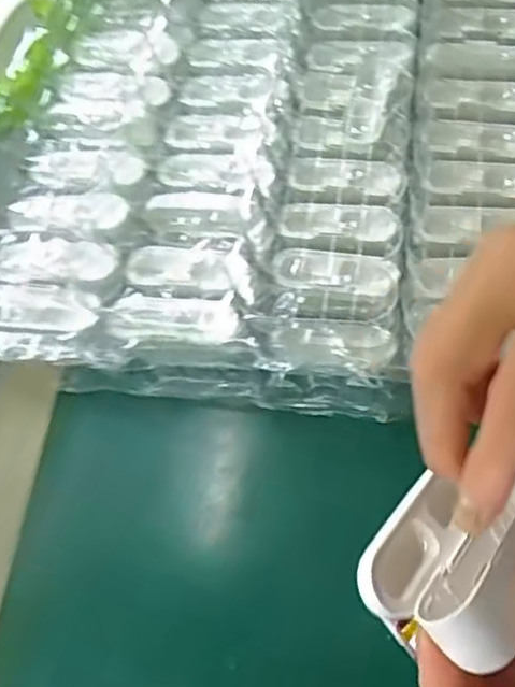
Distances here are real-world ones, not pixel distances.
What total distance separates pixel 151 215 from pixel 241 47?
0.437ft

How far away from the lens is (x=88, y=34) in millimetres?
456

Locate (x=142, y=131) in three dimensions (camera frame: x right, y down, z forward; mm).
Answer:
(-62, -125, 403)

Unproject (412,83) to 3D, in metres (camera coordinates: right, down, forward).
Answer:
(0.084, -0.140, 0.338)

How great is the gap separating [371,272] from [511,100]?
0.138 metres

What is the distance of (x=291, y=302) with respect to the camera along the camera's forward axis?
0.328 meters

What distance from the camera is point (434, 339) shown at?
0.194 metres

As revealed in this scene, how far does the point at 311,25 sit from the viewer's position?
0.417 m

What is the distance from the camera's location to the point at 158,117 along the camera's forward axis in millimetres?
404

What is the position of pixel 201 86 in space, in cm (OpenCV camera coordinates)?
(-3.0, -15.8, 41.3)

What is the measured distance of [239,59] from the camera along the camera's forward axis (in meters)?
0.416

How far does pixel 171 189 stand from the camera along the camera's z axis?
1.274ft

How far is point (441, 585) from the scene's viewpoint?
20.9cm

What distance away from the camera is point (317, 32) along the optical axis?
41.0 cm
